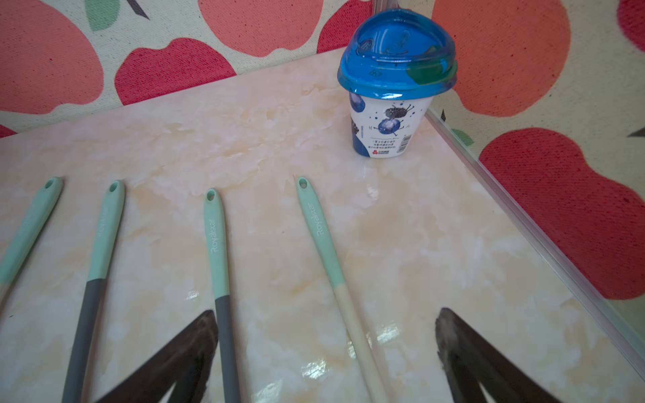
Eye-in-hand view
Which direction along the image's vertical axis must the gripper shift to point at the grey shaft seen at [72, 391]?
down
Relative to the hand, does the mint-green handle seen at [310, 205] fall on the left or right?
left
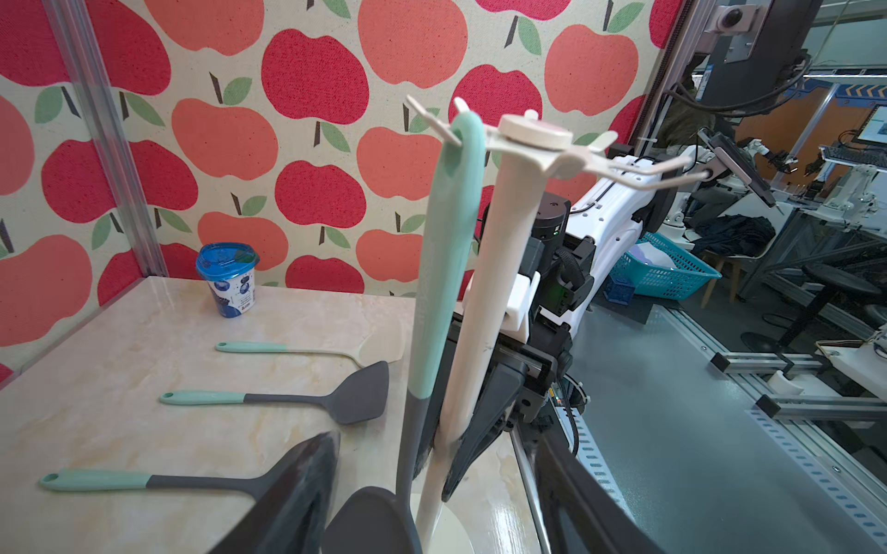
Relative to the hand, does the spatula seen at [355, 402] fall on the left or right?
left
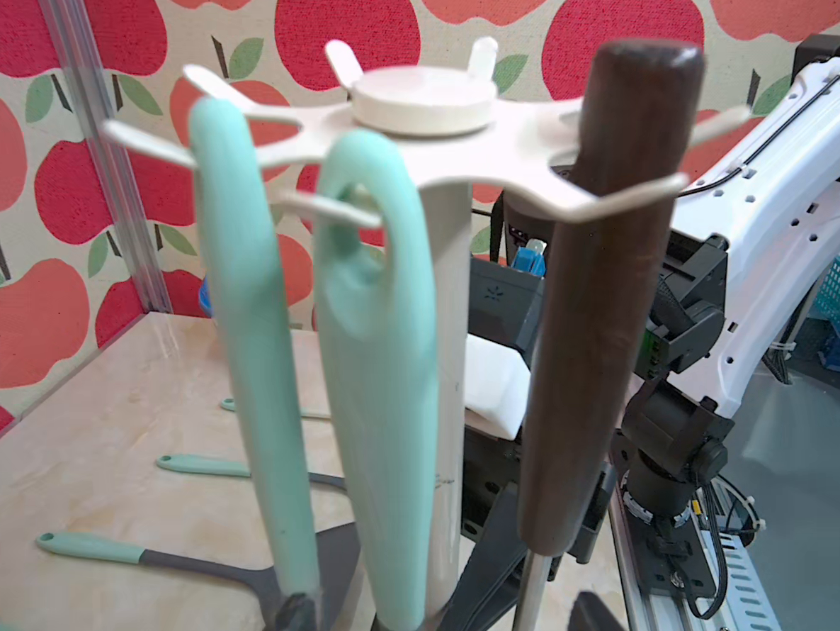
Relative to the hand, does the brown-handled spatula seen at [646, 76] fall on the left or right?
right
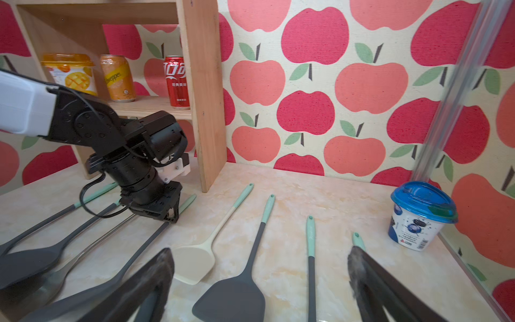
Relative to the hand, does the spatula seen at [233, 300] fall on the left or right?
left
